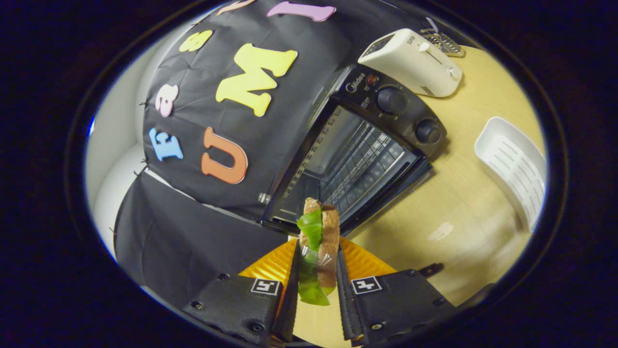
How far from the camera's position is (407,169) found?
0.200 meters

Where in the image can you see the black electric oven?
[357, 154]

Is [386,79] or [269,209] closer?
[386,79]

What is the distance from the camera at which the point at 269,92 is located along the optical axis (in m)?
0.527

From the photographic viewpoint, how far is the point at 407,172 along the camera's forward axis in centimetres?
20.3

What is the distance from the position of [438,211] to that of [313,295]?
18.9cm

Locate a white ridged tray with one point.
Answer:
(514, 166)

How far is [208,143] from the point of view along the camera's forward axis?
0.652 metres

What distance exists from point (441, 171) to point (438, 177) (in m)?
0.011

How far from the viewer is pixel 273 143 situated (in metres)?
0.661

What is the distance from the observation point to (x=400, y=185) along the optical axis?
0.212 m

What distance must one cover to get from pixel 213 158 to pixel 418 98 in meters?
0.846

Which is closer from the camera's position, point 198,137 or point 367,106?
point 367,106

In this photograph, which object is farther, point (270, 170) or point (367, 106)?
point (270, 170)

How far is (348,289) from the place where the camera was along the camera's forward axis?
2.42 inches

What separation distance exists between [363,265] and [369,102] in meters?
0.176

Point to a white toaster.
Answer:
(415, 60)

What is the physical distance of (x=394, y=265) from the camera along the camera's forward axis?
16.6 cm

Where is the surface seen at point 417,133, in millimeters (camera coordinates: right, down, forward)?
(143, -67, 162)

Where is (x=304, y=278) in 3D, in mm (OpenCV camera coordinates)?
(-5, 92, 101)
